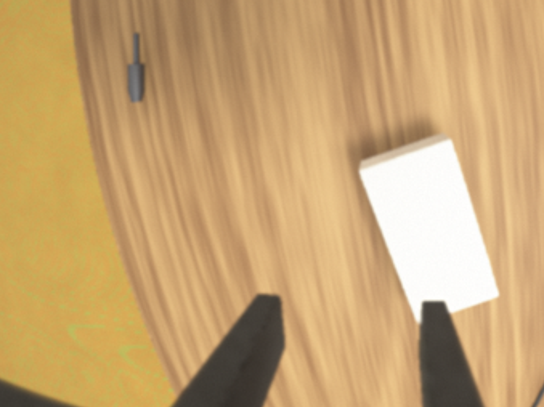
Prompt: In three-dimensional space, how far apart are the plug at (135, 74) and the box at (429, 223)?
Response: 7.2 inches.

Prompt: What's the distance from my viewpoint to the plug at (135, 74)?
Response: 9.7 inches.

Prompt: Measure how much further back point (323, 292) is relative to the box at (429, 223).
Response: 2.1 inches.

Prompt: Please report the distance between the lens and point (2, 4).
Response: 37.2 inches.

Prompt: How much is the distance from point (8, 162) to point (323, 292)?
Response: 42.8 inches.

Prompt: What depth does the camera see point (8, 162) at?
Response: 41.5 inches.

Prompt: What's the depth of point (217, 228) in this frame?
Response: 10.7 inches.

